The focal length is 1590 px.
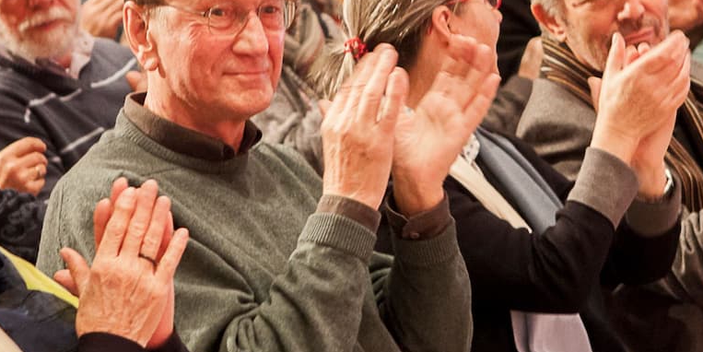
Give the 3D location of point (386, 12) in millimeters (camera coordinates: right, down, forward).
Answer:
(53, -246, 2382)

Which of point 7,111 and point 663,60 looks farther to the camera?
point 7,111

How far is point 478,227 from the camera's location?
231cm

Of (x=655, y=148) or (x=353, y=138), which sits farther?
(x=655, y=148)

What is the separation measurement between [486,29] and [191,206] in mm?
582

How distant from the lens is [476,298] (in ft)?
7.61

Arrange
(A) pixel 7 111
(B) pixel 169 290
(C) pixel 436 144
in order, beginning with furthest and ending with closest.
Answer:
(A) pixel 7 111 > (C) pixel 436 144 > (B) pixel 169 290

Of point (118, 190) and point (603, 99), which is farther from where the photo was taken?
point (603, 99)

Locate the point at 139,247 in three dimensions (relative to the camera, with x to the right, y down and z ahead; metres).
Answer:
(-0.23, 0.08, 1.78)

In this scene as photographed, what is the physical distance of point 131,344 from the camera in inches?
68.9

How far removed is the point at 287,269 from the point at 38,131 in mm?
1347

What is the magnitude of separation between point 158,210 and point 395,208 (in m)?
0.45

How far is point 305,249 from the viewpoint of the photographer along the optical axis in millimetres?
1954

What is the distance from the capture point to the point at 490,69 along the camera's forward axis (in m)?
2.29

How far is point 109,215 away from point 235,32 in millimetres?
415

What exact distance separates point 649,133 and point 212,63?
27.9 inches

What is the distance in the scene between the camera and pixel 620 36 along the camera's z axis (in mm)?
2566

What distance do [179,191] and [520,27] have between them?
2.19 meters

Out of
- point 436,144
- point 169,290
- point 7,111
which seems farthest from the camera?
point 7,111

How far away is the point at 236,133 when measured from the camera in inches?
85.7

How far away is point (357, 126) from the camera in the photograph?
1.99 metres

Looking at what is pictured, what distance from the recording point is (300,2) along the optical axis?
13.0 ft

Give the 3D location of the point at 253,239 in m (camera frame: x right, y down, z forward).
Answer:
(-0.13, 0.08, 2.10)
